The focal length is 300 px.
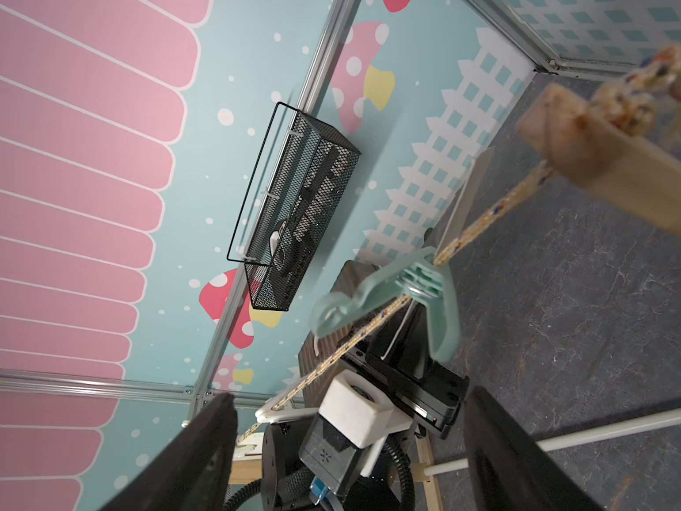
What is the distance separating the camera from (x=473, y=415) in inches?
3.61

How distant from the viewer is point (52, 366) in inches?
33.07

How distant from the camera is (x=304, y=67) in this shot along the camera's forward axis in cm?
57.2

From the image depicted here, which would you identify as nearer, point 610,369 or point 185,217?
point 610,369

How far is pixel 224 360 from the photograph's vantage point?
95.4 centimetres

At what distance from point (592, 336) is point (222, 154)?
0.723 meters

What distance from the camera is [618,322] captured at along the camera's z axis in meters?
0.403

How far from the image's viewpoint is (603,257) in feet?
1.431

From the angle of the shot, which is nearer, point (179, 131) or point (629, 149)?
point (629, 149)

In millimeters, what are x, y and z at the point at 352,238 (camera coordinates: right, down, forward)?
(34, -46, 806)

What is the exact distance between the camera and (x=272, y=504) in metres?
0.236

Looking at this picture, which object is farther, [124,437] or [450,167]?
[124,437]

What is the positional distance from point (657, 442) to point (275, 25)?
792 millimetres

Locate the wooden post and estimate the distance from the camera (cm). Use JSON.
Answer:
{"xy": [663, 205], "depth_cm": 7.0}

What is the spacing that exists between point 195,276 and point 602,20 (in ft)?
3.070

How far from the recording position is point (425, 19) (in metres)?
0.561

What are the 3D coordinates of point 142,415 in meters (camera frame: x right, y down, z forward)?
(-0.572, 0.431, 0.883)

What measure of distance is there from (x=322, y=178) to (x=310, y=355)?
41.5 centimetres
